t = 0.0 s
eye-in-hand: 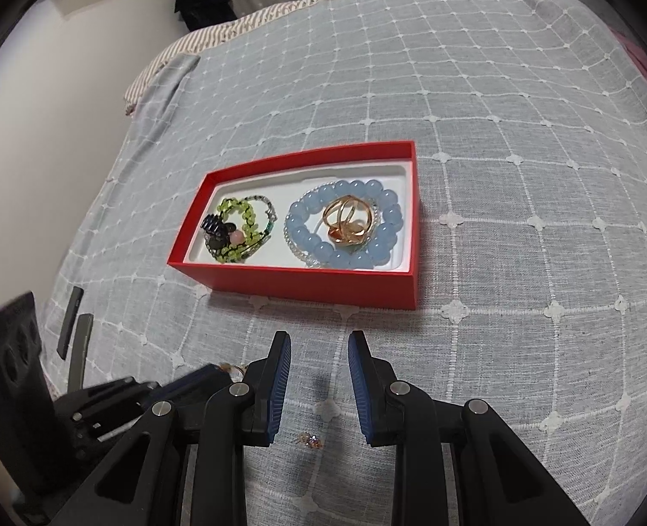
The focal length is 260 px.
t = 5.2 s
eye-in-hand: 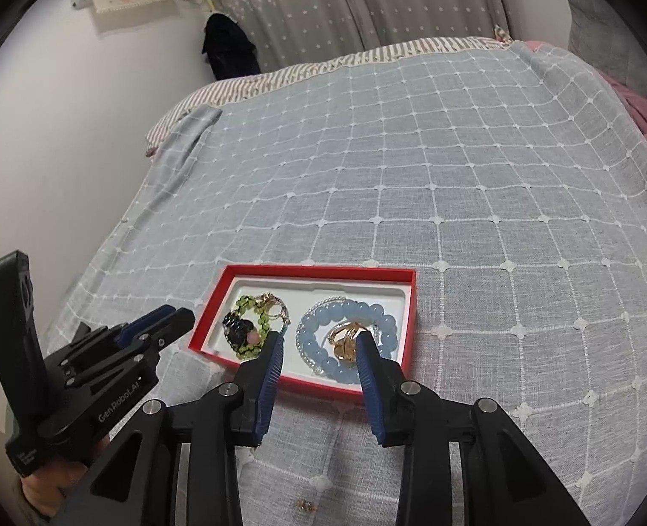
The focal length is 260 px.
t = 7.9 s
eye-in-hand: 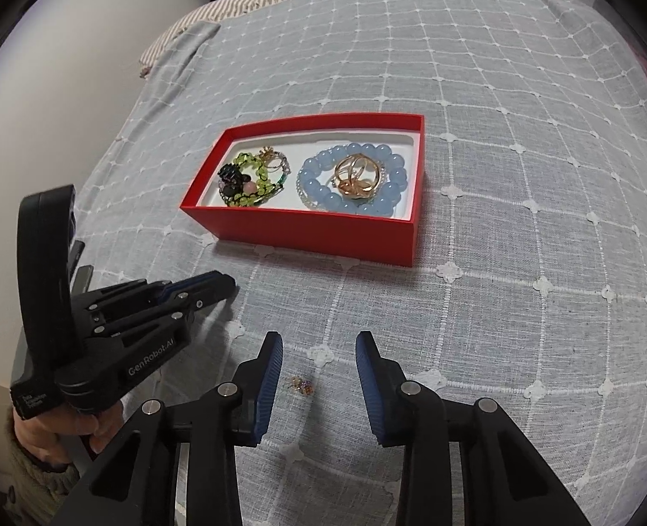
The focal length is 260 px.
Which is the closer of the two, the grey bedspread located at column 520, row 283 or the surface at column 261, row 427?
Should be the surface at column 261, row 427.
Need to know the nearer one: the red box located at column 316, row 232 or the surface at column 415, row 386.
The surface at column 415, row 386 is closer.
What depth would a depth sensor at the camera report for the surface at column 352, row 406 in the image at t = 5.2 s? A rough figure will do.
181 mm.
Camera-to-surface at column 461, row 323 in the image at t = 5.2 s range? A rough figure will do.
About 194 mm from the camera.
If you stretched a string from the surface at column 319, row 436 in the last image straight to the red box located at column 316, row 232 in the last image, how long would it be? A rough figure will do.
I get 128 mm.
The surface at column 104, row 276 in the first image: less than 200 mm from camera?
No.
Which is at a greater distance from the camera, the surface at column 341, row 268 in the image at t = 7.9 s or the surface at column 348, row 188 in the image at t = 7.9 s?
It's the surface at column 341, row 268 in the image at t = 7.9 s.
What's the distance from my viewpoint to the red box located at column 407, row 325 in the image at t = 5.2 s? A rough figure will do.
The red box located at column 407, row 325 in the image at t = 5.2 s sits about 160 mm away.
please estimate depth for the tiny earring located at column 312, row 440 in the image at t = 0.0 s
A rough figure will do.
That's 135 mm.
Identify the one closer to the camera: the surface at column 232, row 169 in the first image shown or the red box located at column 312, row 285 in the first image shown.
The red box located at column 312, row 285 in the first image shown is in front.
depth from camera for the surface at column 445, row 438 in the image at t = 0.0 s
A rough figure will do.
The camera is 61 mm from the surface at column 445, row 438 in the image at t = 0.0 s.
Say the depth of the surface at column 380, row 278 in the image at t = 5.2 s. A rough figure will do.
The surface at column 380, row 278 in the image at t = 5.2 s sits about 193 mm away.
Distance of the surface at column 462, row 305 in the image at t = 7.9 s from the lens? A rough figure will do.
About 144 mm.
